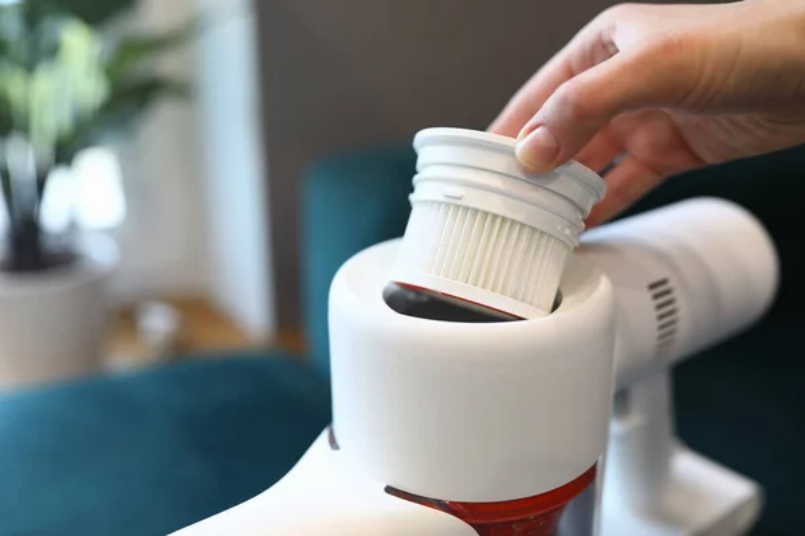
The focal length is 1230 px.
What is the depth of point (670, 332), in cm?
53.8
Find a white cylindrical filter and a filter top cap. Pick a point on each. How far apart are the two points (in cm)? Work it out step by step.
White cylindrical filter: pixel (491, 223), depth ≈ 42.6 cm
Filter top cap: pixel (505, 162), depth ≈ 41.9 cm
Difference across the image ≈ 2.1 cm
Depth difference = 42.6 - 41.9 = 0.7 cm
Straight-line distance = √(difference across the image² + depth difference²) = √(2.1² + 0.7²) = 2.2 cm
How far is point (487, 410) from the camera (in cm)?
41.5
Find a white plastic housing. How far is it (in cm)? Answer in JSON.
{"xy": [470, 390], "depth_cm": 41.3}
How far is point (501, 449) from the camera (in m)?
0.42
